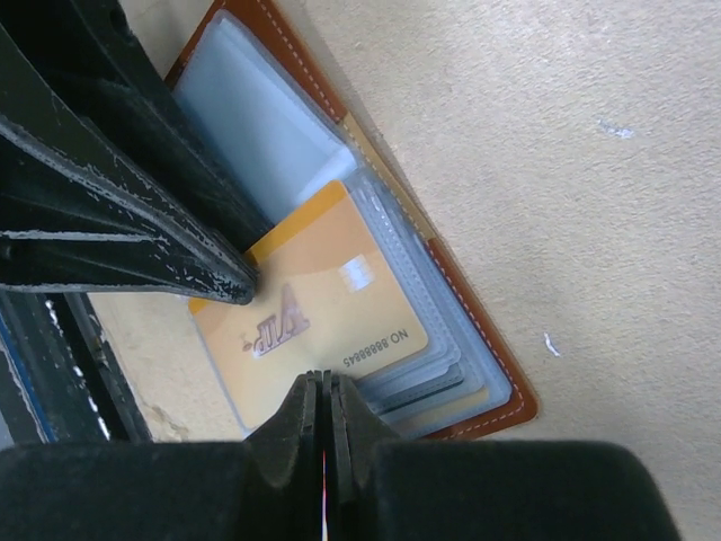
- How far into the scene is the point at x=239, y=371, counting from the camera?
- It's roughly 171 mm from the lens.
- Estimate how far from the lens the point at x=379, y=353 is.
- I'd estimate 146 mm.
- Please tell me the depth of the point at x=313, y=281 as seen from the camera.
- Roughly 151 mm.
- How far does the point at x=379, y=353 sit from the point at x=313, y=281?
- Around 30 mm.
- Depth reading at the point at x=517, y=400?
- Roughly 139 mm.
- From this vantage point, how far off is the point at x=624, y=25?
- The depth is 113 mm.
